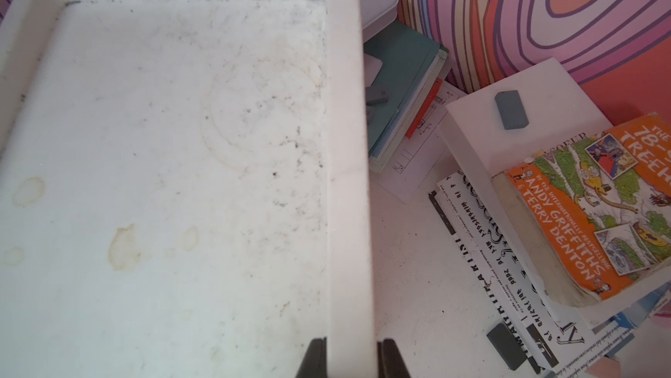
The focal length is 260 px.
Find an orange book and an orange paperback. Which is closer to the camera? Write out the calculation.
Orange book: pixel (438, 82), depth ≈ 41.5 cm
Orange paperback: pixel (626, 198), depth ≈ 25.1 cm
Compare the depths: 25.1 < 41.5
Answer: orange paperback
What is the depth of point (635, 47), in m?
0.293
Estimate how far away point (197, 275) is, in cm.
11.3
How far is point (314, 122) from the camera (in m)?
0.128
